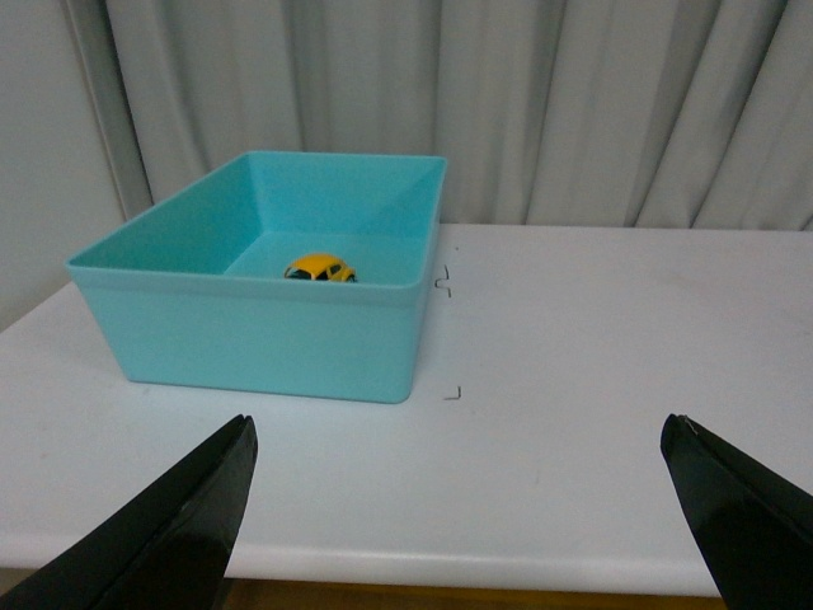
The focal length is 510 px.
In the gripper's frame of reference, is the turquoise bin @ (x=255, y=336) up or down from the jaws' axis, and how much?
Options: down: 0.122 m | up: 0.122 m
down: 0.122 m
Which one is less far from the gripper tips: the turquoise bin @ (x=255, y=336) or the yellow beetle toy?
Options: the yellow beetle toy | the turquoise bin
the turquoise bin
